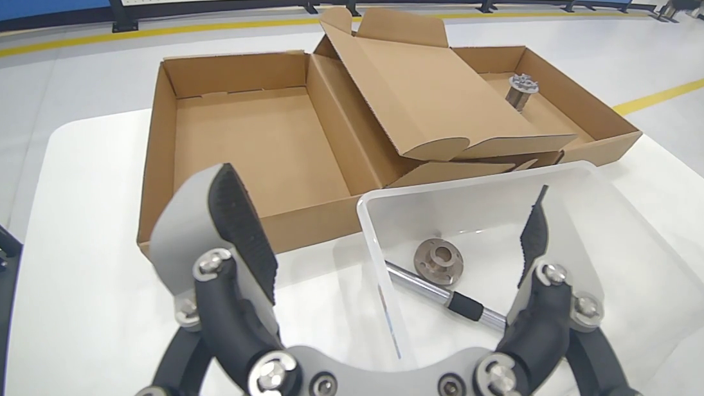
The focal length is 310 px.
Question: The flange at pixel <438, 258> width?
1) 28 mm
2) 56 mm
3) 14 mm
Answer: 2

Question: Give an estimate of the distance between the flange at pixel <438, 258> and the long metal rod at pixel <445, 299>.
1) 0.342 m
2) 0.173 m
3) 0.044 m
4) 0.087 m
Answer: 3

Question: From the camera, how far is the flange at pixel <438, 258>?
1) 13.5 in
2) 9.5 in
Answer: 1

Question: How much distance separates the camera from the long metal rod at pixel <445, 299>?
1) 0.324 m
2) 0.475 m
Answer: 1

